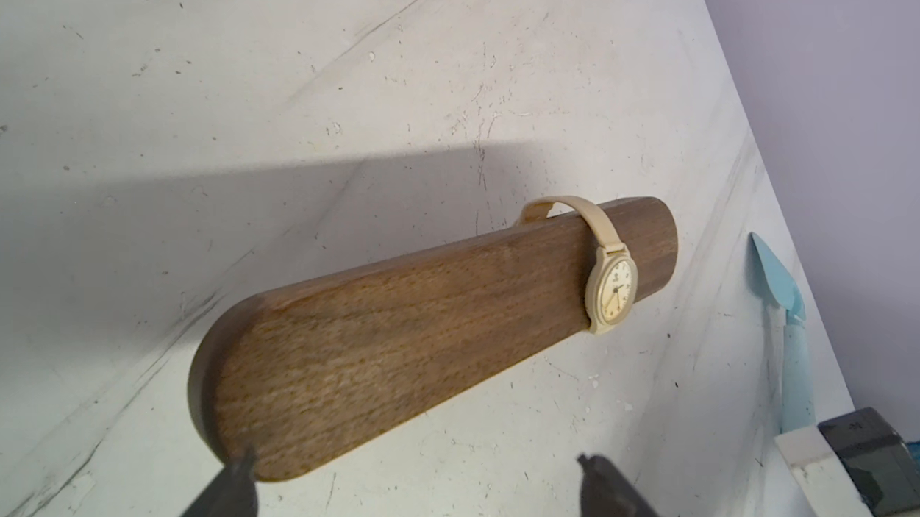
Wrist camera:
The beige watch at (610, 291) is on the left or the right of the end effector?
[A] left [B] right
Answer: B
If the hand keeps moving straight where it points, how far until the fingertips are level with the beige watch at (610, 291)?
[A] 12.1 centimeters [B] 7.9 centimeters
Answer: A
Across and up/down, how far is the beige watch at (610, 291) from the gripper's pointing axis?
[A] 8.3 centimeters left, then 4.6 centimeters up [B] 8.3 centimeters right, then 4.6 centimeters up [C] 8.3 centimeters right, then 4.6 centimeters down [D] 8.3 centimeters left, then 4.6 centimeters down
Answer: C
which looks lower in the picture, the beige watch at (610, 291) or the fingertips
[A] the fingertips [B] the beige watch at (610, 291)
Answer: A
